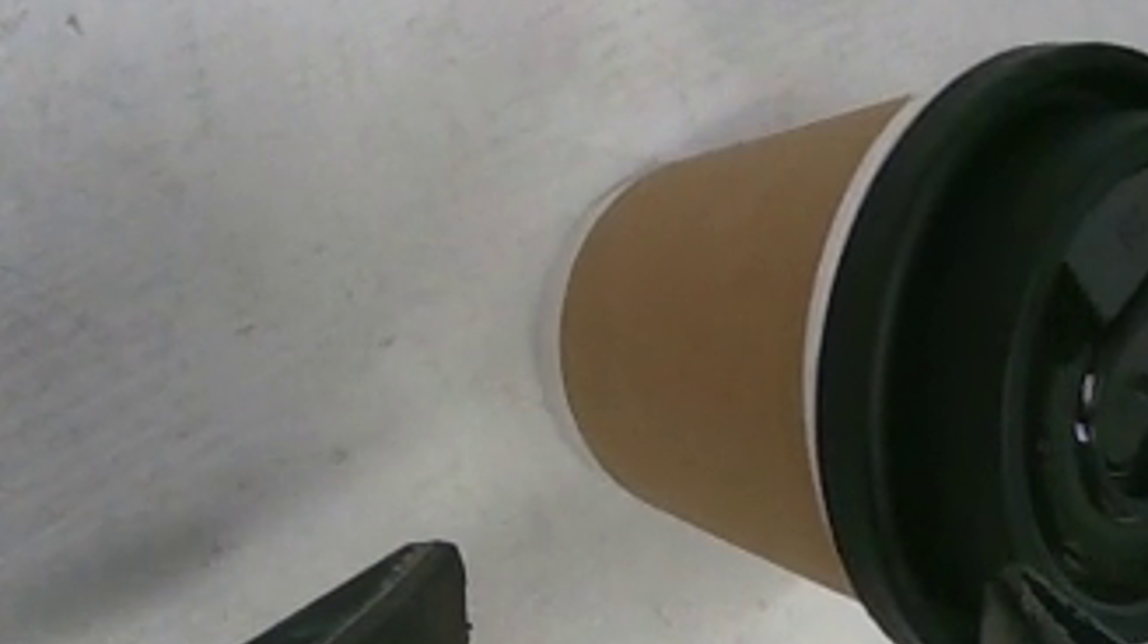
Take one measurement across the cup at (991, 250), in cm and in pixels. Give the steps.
Actual size ≈ 8.1 cm
Opposite edges: (804, 576), (1107, 48)
Size in pixels = √((1107 - 804)² + (576 - 48)²) = 609 px
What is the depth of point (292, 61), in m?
0.213
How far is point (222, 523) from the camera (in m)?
0.213
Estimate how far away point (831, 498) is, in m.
0.169
